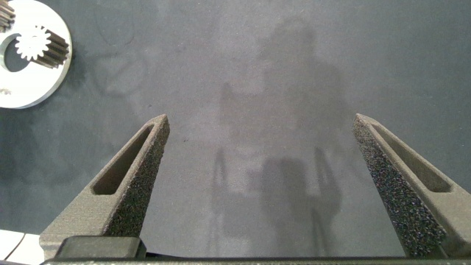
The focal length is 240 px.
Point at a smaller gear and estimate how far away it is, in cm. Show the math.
Pixel: (41, 46)
Opposite edges: (36, 62), (47, 30)
Apparent size = √((47 − 36)² + (62 − 30)²) = 34 px
Physical size ≈ 3.8 cm
Depth = focal length × physical size / apparent size = 240 × 3.8 / 34 = 26.8 cm
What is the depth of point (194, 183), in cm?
25.8
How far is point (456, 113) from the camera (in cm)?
23.3
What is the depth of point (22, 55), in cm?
25.9
